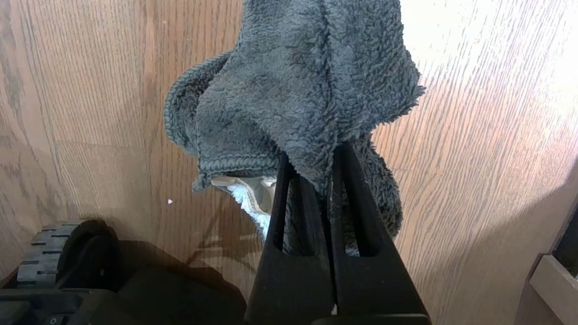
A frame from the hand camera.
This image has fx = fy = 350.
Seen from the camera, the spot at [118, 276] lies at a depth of 54 centimeters.
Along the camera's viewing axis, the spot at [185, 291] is 52 centimeters out.
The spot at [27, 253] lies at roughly 44 centimeters from the camera.
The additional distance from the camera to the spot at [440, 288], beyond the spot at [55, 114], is 13 centimeters.
